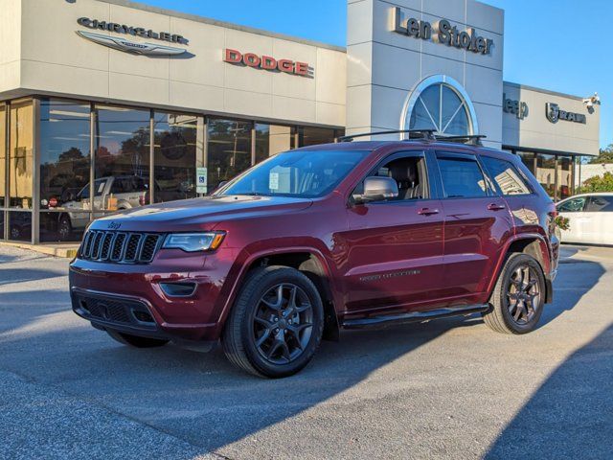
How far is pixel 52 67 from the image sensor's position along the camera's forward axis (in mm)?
15844

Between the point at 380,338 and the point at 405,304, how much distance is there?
0.93m

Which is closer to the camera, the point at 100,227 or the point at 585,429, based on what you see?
the point at 585,429

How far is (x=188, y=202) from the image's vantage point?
19.6 ft

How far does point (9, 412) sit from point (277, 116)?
16360 mm

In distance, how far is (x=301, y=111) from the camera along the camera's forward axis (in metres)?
20.7

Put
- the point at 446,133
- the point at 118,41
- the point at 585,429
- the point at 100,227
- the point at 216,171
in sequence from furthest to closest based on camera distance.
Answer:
the point at 446,133 > the point at 216,171 > the point at 118,41 > the point at 100,227 > the point at 585,429

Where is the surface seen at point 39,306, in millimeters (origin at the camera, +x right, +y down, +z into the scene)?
(-3388, 967, 9039)

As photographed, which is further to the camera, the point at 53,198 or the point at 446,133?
the point at 446,133

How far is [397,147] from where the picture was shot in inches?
258

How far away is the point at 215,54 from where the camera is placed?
18.6 metres

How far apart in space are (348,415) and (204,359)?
6.19 ft

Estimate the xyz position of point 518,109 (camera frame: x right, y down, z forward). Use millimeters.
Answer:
(8314, -4711, 27891)

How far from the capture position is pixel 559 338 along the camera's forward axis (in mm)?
7203

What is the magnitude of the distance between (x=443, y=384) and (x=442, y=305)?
4.63 ft

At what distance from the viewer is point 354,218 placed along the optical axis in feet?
19.2

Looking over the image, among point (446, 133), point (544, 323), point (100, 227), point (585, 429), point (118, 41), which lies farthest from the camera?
point (446, 133)

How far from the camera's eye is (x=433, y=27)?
22.6 meters

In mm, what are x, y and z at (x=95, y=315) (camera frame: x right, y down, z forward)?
(-1641, 666, 5531)

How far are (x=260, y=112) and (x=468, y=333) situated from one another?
13.4 metres

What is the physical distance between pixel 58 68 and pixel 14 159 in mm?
2812

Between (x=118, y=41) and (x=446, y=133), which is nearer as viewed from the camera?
(x=118, y=41)

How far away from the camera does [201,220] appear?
16.8ft
